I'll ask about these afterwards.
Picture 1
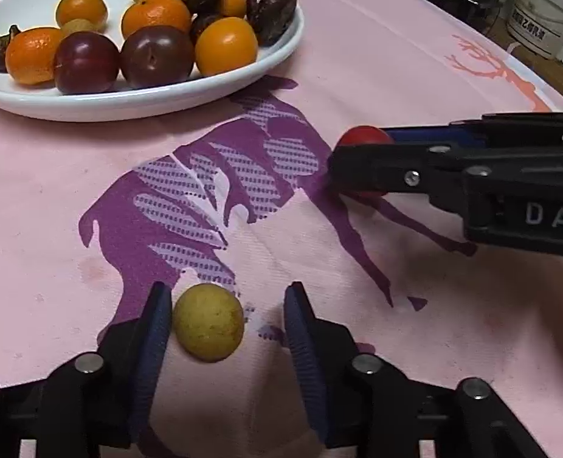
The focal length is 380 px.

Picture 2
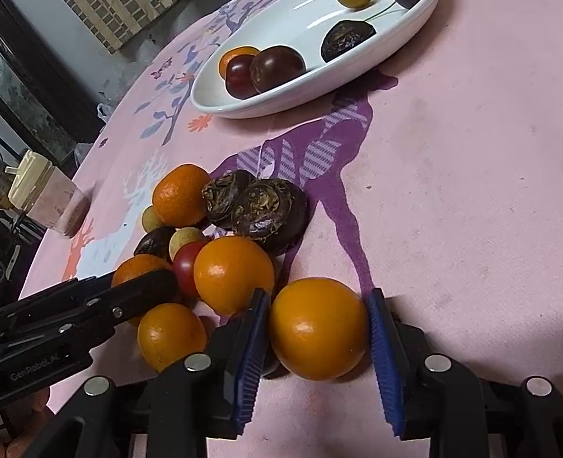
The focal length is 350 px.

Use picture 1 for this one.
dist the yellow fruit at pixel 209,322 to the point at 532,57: 1.34 m
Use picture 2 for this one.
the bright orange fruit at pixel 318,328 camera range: 0.10 m
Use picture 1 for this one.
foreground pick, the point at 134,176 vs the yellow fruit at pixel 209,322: the yellow fruit at pixel 209,322
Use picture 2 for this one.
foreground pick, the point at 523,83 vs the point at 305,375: the point at 305,375
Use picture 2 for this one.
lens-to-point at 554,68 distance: 0.12 m
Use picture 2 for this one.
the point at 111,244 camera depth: 0.32 m
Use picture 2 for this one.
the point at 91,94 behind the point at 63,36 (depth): 0.30 m
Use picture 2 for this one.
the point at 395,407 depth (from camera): 0.07 m
